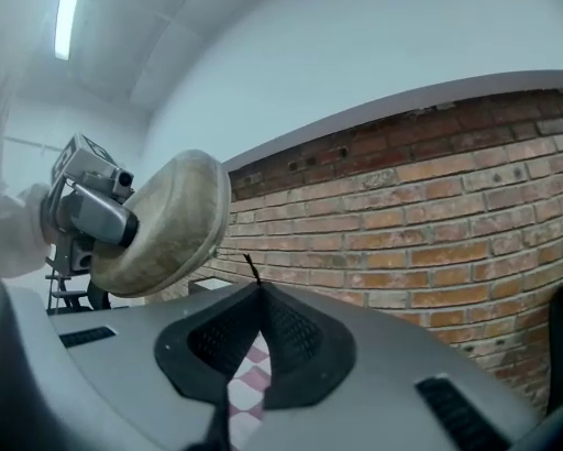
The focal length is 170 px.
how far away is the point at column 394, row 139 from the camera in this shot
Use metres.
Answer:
Close to 0.416 m.
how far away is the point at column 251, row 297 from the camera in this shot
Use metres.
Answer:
Close to 0.101 m.
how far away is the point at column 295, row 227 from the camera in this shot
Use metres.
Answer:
Close to 0.602 m.
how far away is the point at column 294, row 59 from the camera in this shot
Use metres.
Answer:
Close to 0.449 m.
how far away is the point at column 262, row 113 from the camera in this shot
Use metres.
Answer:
Close to 0.525 m.
